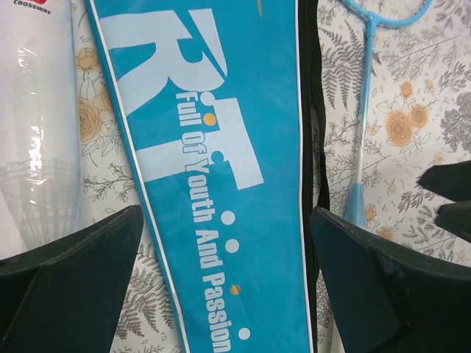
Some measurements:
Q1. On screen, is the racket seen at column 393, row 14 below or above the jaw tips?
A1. above

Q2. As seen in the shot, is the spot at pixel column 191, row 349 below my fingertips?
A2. yes

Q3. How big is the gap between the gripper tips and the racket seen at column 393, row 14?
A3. roughly 0.389m

